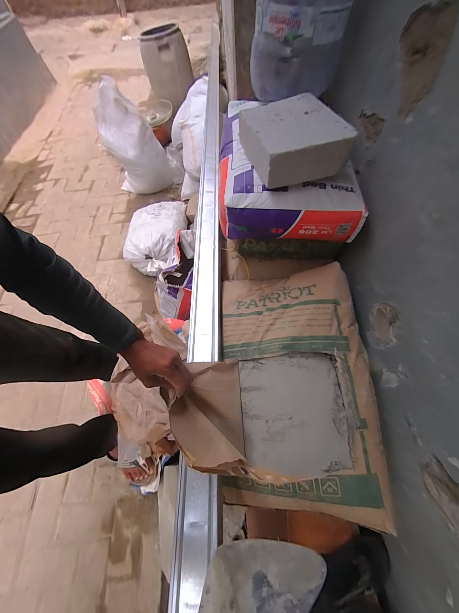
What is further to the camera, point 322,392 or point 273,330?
point 273,330

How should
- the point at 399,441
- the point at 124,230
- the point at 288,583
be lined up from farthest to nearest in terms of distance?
the point at 124,230
the point at 399,441
the point at 288,583

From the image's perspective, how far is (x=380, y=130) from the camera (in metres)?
0.522

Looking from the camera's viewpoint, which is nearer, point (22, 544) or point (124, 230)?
point (22, 544)

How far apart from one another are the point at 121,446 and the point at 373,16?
46.61 inches

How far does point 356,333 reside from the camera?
1.690 ft

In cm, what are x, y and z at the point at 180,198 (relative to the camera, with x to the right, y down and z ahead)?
(-32.3, -71.6, 151.2)

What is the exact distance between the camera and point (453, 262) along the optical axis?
388 millimetres

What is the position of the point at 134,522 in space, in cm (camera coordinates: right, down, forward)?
(-32.7, 74.3, 78.6)

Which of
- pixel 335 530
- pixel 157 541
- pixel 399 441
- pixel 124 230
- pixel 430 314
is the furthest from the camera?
pixel 124 230

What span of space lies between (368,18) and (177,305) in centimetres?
91.3

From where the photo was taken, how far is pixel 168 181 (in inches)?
61.75

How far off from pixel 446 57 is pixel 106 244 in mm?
1507

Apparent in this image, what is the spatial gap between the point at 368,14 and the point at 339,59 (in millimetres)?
84

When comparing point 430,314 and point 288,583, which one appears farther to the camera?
point 430,314

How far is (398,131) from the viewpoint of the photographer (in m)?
0.459

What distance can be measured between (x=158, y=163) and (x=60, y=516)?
71.04 inches

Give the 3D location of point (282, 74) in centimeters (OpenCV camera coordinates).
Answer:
(14.1, -62.0, 60.8)

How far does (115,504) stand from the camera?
0.816 m

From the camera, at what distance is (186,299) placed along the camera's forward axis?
2.614ft

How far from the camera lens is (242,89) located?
0.795 m

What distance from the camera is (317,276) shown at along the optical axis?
22.99 inches

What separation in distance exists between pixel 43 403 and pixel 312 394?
1181mm
